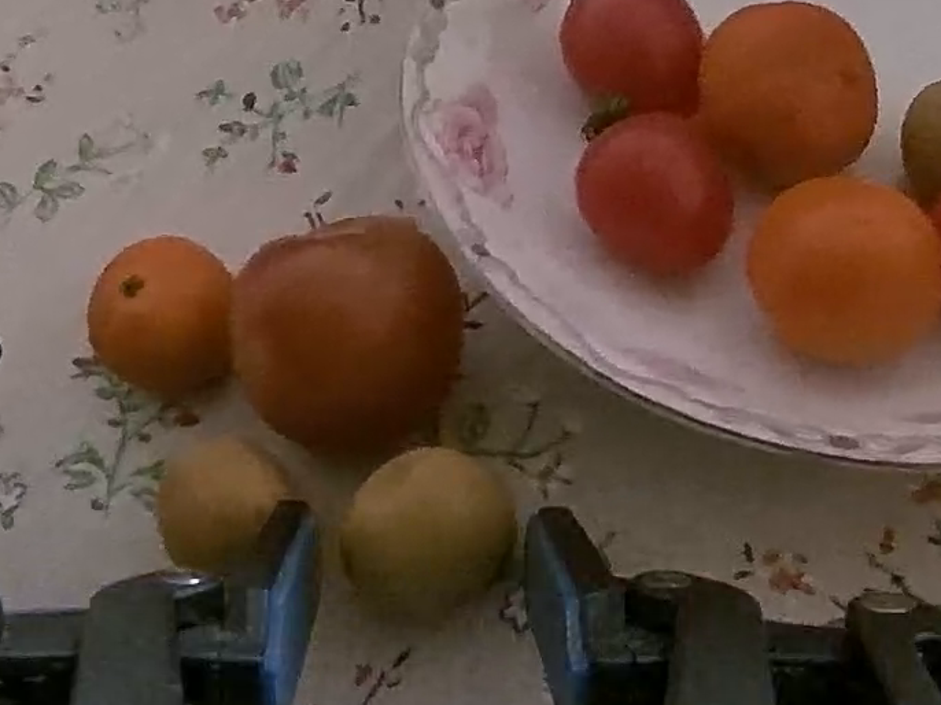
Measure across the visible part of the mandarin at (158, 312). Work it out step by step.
True size ≈ 3.2 cm
Endpoints: (157, 398), (160, 236)
Size in pixels = √((160 - 157)² + (398 - 236)²) = 162 px
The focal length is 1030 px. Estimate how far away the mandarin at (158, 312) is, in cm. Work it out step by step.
Distance = focal length × true size / size in pixels = 1030 × 3.2 / 162 = 20.3 cm
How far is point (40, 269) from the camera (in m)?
0.238
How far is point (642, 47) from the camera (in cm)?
19.9
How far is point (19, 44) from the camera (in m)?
0.293
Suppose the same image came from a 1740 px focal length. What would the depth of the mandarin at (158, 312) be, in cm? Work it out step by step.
Distance = focal length × true size / size in pixels = 1740 × 3.2 / 162 = 34.4 cm
